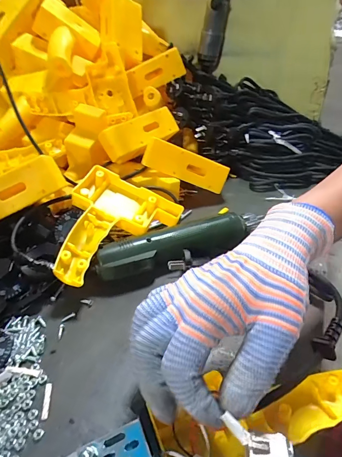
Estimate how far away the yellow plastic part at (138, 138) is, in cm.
48.2
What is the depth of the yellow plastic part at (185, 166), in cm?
47.5
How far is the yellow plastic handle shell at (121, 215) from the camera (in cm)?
39.0
